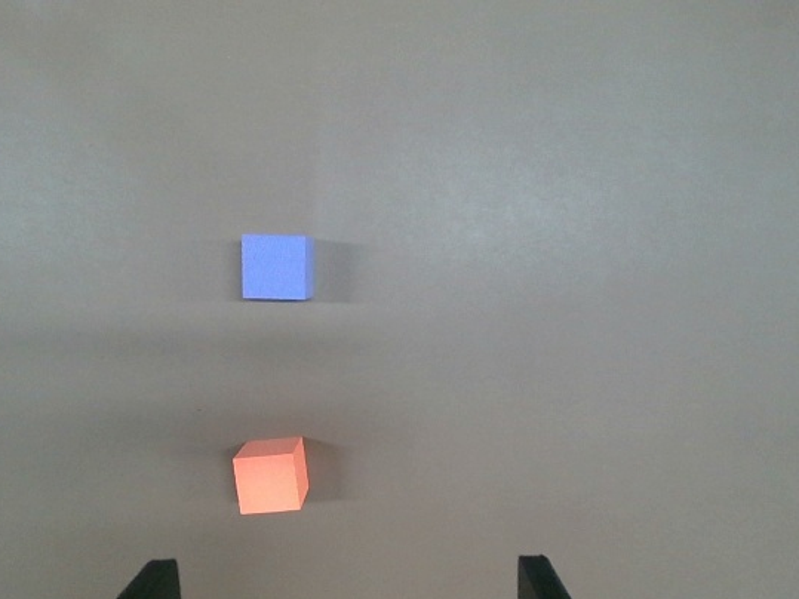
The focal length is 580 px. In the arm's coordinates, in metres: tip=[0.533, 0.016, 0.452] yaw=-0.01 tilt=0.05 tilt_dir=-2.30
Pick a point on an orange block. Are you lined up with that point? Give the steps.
Orange block: pixel (270, 467)
Spot straight below the gripper: (387, 348)
Gap right in the picture: about -0.118 m
Gap up in the picture: about -0.113 m
Picture right, in the arm's axes = (cos(yaw), sin(yaw)) = (cos(-0.01), sin(-0.01)) = (1.000, -0.010)
Picture up, in the arm's axes = (-sin(yaw), cos(yaw)) = (0.010, 1.000)
Move = gap right * picture right + gap up * picture up = -0.118 * (1.000, -0.010) + (-0.113) * (0.010, 1.000) = (-0.119, -0.112) m
New position = tip + move = (0.533, 0.016) + (-0.119, -0.112) = (0.414, -0.096) m
Distance to move = sqrt((-0.119)^2 + (-0.112)^2) = 0.163 m
Lined up (within 0.02 m)? 0.163 >= 0.02, so no
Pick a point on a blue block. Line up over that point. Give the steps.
Blue block: pixel (276, 260)
Spot straight below the gripper: (387, 348)
Gap right in the picture: about -0.103 m
Gap up in the picture: about 0.093 m
Picture right, in the arm's axes = (cos(yaw), sin(yaw)) = (cos(-0.01), sin(-0.01)) = (1.000, -0.010)
Picture up, in the arm's axes = (-sin(yaw), cos(yaw)) = (0.010, 1.000)
Move = gap right * picture right + gap up * picture up = -0.103 * (1.000, -0.010) + 0.093 * (0.010, 1.000) = (-0.102, 0.094) m
New position = tip + move = (0.533, 0.016) + (-0.102, 0.094) = (0.431, 0.110) m
Distance to move = sqrt((-0.102)^2 + 0.094^2) = 0.139 m
Lined up before the move (within 0.02 m)? 0.139 >= 0.02, so no
